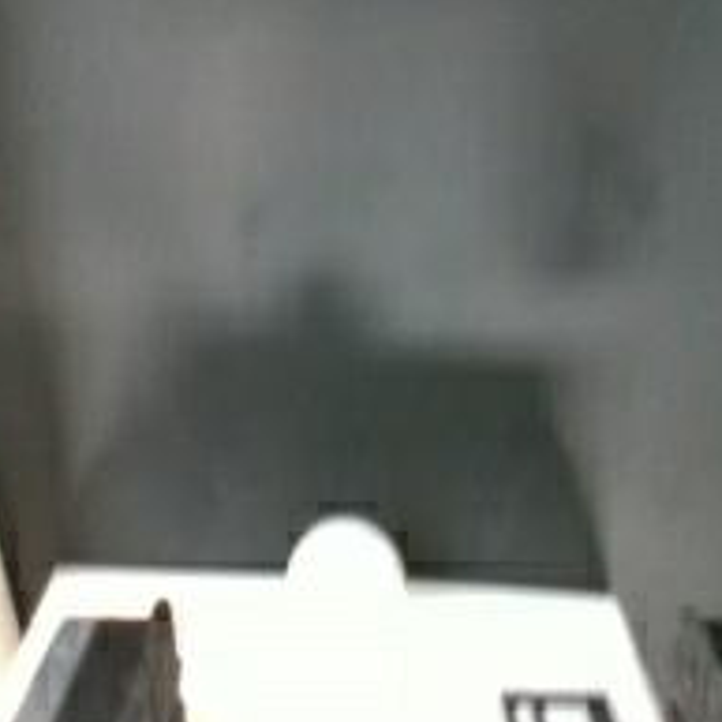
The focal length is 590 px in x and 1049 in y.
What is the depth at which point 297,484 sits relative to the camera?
0.373ft

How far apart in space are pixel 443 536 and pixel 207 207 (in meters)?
0.057

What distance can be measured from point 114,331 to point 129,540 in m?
0.025

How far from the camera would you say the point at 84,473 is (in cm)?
11.2

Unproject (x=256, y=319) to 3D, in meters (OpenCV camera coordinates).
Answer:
(-0.018, -0.004, 0.105)

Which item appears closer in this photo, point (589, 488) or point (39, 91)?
point (39, 91)

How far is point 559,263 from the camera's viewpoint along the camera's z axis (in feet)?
0.337

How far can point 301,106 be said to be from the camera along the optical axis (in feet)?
0.313

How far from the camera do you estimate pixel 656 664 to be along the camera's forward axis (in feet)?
0.415

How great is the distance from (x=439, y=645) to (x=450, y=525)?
25 mm

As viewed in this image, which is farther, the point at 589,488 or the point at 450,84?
the point at 589,488

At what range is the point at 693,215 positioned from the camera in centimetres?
10.1

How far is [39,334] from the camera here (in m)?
0.105

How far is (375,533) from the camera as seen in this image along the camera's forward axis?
0.377 feet

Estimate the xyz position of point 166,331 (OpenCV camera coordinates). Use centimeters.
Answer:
(-3.4, -0.3, 10.5)

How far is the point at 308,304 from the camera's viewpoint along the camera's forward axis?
104 mm

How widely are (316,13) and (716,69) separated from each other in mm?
65

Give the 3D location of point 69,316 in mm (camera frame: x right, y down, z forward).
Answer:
(-50, -4, 104)

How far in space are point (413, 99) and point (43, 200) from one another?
0.201 feet
